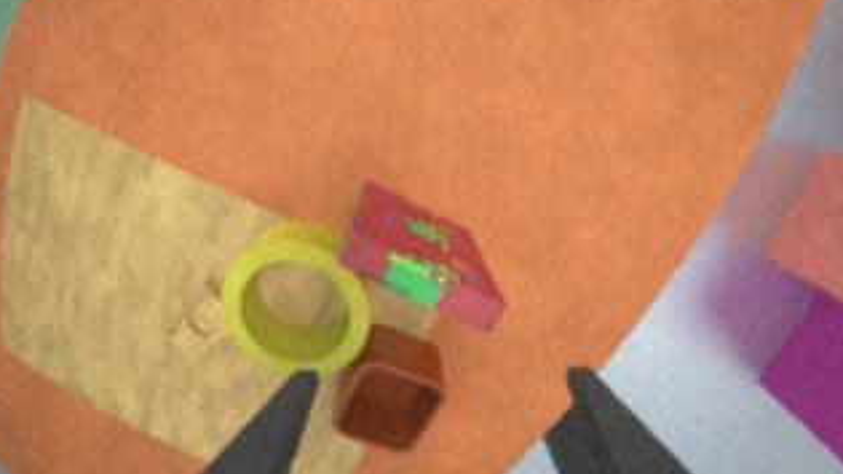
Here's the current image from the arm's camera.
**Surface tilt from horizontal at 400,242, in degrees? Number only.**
89

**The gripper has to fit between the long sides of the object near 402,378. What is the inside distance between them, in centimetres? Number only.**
5.8

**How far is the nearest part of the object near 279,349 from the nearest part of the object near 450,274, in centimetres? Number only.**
2.6

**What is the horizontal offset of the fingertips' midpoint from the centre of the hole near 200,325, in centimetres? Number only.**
18.9

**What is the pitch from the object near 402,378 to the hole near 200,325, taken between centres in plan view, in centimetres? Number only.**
15.3

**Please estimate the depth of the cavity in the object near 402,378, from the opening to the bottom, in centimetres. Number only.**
5.1

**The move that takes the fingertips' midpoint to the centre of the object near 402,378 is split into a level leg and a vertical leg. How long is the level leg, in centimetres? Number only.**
14.0

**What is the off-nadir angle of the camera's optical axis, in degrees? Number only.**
18

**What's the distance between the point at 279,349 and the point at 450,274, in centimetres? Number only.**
16.2

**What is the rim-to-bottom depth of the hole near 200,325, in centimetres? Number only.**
0.9

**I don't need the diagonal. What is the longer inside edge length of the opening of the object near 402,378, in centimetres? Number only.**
6.6

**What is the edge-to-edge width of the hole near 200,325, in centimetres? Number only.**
2.1

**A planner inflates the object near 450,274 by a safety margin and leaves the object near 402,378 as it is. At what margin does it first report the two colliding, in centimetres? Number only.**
7.8

